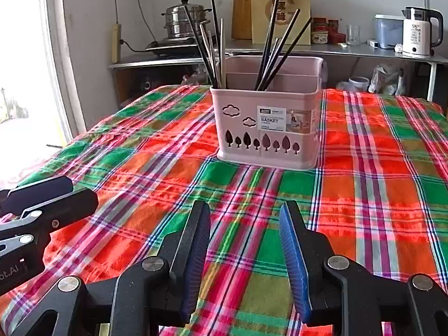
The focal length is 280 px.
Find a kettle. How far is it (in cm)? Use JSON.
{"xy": [417, 25], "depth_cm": 103.4}
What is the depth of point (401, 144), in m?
0.425
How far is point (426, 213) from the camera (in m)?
0.270
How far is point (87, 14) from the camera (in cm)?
126.2
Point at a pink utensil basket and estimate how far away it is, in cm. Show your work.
Location: (271, 127)
Opposite edges: (214, 109), (319, 114)
Span in the image = √((319 − 214)² + (114 − 109)²) = 105 px
Real span ≈ 14.4 cm
Depth = focal length × real span ÷ span in the image = 280 × 14.4 ÷ 105 = 38.4 cm
